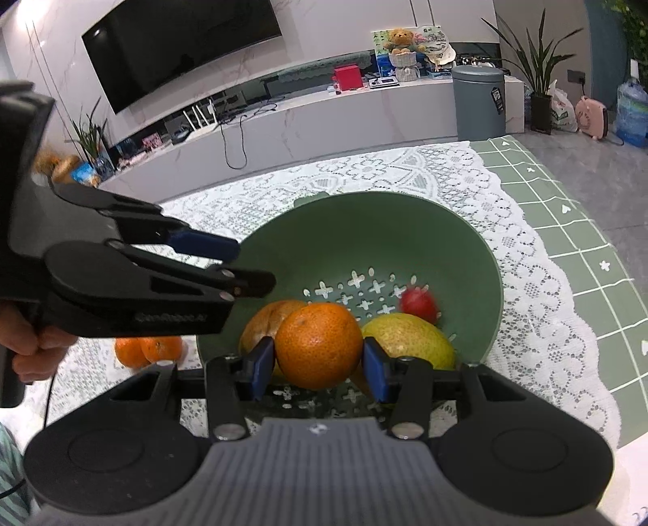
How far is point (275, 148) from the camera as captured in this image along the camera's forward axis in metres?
1.516

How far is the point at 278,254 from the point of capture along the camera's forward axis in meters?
0.264

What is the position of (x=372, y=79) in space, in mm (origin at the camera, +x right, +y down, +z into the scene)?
(282, -1032, 1375)

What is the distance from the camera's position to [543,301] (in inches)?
8.36

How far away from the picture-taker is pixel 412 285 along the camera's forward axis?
26.1cm

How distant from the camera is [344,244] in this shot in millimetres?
275

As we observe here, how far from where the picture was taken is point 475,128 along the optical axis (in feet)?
3.691

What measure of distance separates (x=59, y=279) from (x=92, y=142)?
7.846 ft

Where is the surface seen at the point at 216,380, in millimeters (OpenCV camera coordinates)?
(-31, 33, 84)

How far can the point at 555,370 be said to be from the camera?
168 mm

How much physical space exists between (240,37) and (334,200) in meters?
1.569

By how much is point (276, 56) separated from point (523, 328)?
174.8cm

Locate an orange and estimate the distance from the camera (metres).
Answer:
(320, 344), 0.129 metres

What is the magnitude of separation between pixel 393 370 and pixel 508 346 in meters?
0.153

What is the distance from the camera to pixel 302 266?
0.913ft

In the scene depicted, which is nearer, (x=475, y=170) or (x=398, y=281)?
(x=398, y=281)

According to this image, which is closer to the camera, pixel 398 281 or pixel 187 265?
pixel 187 265
